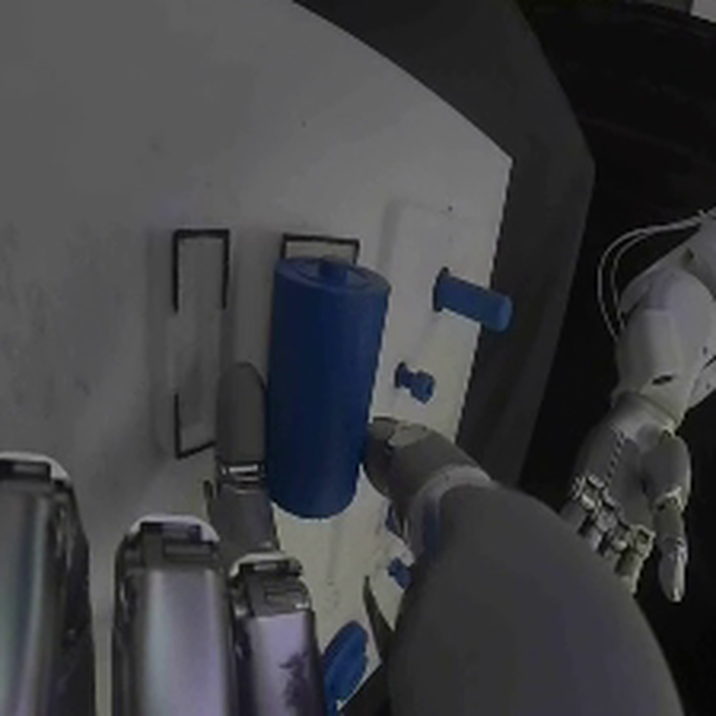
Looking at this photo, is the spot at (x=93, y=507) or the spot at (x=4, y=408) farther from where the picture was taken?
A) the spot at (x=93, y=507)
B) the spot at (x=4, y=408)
A

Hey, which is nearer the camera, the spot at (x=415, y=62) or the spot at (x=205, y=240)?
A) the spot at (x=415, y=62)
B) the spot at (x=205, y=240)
B

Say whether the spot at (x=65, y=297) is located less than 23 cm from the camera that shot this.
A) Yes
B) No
A

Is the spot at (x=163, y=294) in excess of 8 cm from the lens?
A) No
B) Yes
B

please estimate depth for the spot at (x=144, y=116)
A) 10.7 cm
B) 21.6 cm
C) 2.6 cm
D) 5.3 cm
A

